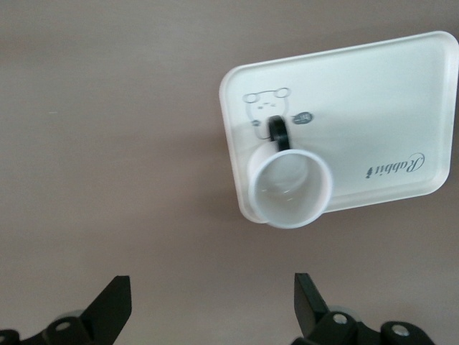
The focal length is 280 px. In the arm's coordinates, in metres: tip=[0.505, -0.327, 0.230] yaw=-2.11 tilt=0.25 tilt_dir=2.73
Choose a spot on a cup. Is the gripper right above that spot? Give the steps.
Cup: at (290, 180)
Spot straight below the gripper: (218, 163)
Gap right in the picture: about 0.104 m
Gap up in the picture: about -0.028 m
Picture right, in the arm's axes = (cos(yaw), sin(yaw)) = (cos(-2.11), sin(-2.11)) = (-0.513, -0.858)
Picture up, in the arm's axes = (-sin(yaw), cos(yaw)) = (0.858, -0.513)
Move = gap right * picture right + gap up * picture up = 0.104 * (-0.513, -0.858) + (-0.028) * (0.858, -0.513) = (-0.077, -0.075) m
Goal = tip + move = (0.505, -0.327) + (-0.077, -0.075) = (0.428, -0.402) m
Distance to move = sqrt((-0.077)^2 + (-0.075)^2) = 0.107 m
Lined up (within 0.02 m)? 0.107 >= 0.02, so no
